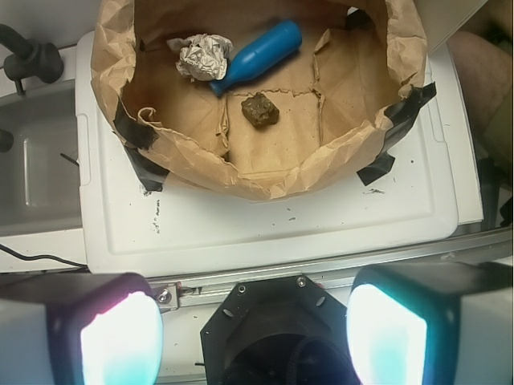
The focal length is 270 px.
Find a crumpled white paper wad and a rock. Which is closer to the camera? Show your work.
Crumpled white paper wad: pixel (201, 56), depth ≈ 25.1 cm
Rock: pixel (260, 109), depth ≈ 27.7 cm
Depths: 25.1 < 27.7
Closer to the camera: crumpled white paper wad
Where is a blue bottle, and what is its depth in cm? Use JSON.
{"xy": [259, 54], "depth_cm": 27.3}
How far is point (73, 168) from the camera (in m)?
0.312
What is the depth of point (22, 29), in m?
0.281
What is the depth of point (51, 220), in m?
0.306
